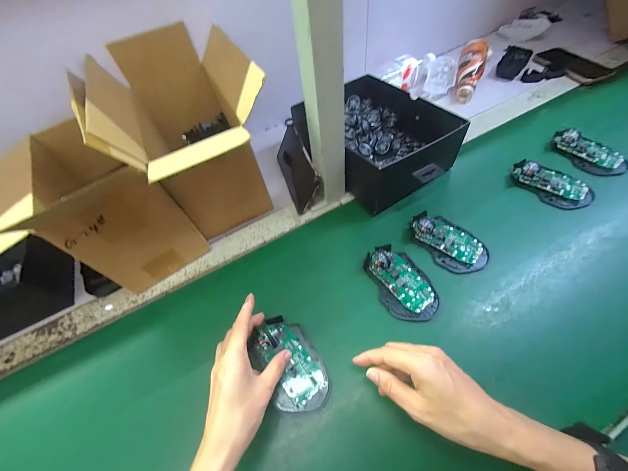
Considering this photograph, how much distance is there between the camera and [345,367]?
13.50 inches

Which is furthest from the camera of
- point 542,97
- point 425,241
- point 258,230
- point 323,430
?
point 542,97

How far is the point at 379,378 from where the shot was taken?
0.28 meters

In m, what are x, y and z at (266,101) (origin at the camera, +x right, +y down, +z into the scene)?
(-0.106, -0.298, 0.613)

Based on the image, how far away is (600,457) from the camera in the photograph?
0.747 feet

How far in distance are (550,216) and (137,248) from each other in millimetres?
626

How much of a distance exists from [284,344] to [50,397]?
555 millimetres

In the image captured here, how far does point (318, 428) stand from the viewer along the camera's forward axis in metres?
0.31

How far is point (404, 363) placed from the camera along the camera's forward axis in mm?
264

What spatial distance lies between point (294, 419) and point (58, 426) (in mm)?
635

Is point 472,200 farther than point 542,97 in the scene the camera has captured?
No

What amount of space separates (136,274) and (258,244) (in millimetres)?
180

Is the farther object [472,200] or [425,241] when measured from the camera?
[472,200]

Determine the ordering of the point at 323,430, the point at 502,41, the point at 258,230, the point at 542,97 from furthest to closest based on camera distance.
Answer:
the point at 502,41 → the point at 542,97 → the point at 258,230 → the point at 323,430

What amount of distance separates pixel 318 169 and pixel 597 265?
1.375ft

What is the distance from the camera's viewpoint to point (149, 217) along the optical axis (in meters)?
0.35

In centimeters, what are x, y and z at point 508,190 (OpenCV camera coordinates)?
(34.5, -7.9, 48.7)

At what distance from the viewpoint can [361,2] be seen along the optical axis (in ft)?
1.94

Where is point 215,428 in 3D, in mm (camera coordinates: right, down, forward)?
(-89, 175, 250)

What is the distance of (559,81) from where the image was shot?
2.166ft

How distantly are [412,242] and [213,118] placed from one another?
18.51 inches

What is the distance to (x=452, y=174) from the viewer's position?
0.51 m

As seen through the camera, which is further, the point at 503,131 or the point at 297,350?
the point at 503,131
